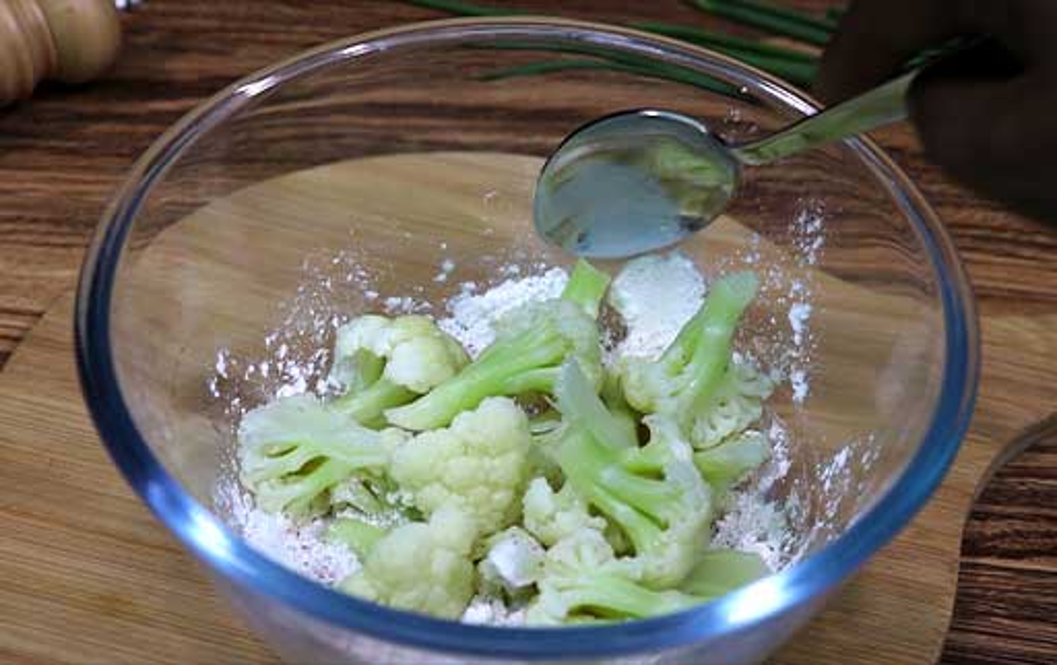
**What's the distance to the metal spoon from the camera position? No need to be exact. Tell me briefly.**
That's 0.53 meters.

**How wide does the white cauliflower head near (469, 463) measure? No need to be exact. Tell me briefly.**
I'd estimate 0.03 meters.

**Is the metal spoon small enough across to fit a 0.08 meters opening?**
yes

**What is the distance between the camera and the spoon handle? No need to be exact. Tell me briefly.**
The spoon handle sits about 0.48 meters away.

